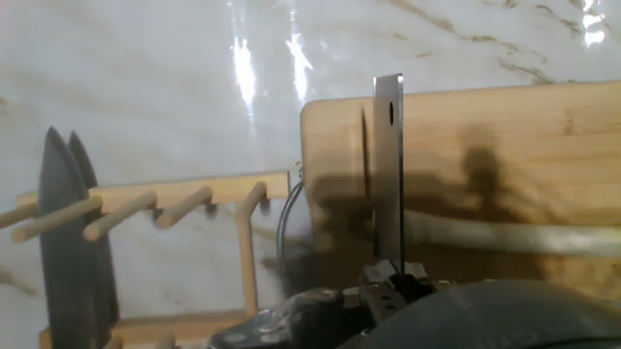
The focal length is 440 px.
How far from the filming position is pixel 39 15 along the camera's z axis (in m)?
0.341

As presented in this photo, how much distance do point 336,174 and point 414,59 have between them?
112 millimetres

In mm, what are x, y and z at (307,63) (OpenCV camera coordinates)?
(-8, -91, 350)

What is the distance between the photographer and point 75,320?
332mm

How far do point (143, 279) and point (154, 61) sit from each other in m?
0.179

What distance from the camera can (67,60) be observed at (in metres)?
0.346

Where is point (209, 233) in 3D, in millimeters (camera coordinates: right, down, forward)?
(-90, 46, 365)

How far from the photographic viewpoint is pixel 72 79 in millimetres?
348

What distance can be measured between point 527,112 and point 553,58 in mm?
56

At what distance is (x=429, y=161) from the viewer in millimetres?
342

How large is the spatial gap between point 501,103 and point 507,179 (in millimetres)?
60

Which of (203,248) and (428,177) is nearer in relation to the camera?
(428,177)

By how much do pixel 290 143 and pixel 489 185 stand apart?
161 millimetres

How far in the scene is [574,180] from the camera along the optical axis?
0.345m

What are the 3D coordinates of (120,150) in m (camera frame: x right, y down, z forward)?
(-0.158, -0.021, 0.355)

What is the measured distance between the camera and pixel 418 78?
0.353 metres

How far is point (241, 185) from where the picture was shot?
340 millimetres

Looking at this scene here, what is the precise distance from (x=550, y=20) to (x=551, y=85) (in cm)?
5.6

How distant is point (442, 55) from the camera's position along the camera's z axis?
35.1 centimetres

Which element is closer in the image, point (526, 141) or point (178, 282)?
point (526, 141)
